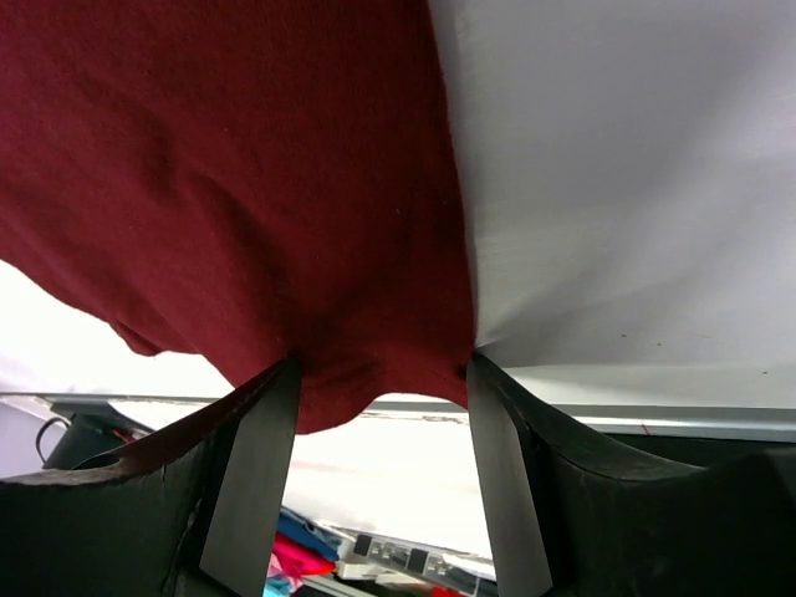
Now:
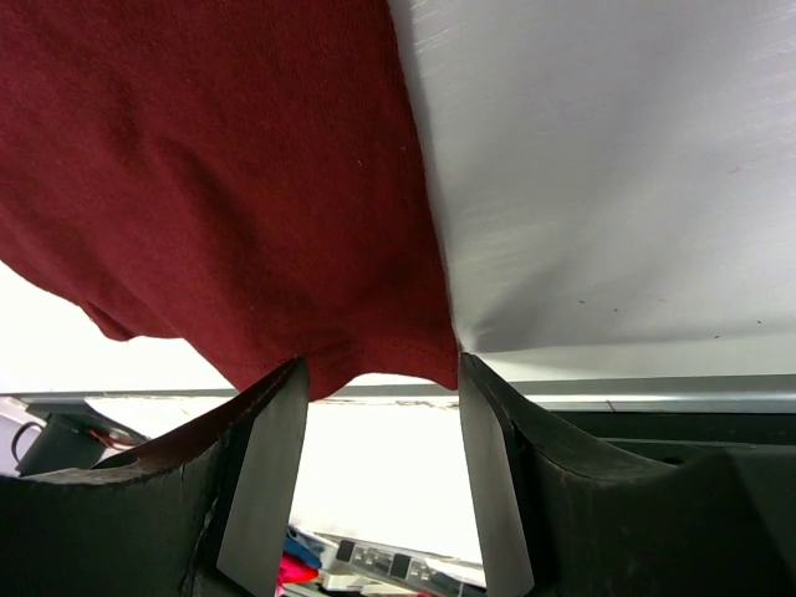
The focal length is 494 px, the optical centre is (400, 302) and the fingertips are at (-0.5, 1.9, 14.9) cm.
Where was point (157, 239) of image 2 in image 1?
[186, 267]
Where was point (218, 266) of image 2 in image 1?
[245, 298]
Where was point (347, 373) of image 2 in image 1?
[369, 395]
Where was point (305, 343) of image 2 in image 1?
[330, 369]
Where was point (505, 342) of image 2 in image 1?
[527, 357]
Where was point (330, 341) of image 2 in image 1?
[353, 365]
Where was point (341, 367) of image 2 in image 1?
[364, 390]
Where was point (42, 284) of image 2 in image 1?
[71, 302]
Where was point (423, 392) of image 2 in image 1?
[447, 409]
